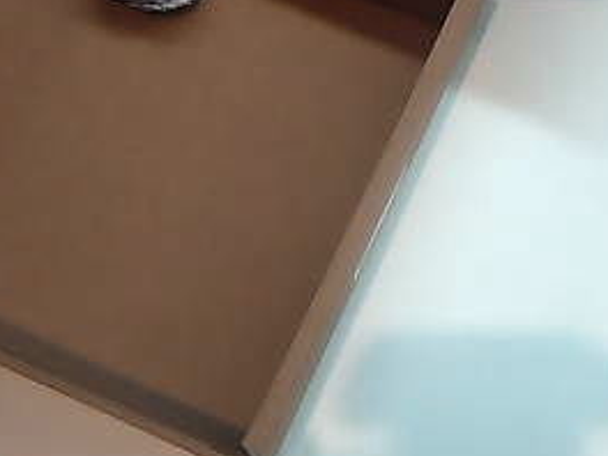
What's the length of the vector from pixel [229, 194] to pixel [183, 213], in cm? Roughly is fine.
=> Approximately 2 cm
How far back from the lens is pixel [473, 183], in cm? Roughly is fine.
=> Approximately 38 cm
How much distance separates the camera from pixel [229, 194], in cm? Roughly is fine.
=> Approximately 38 cm
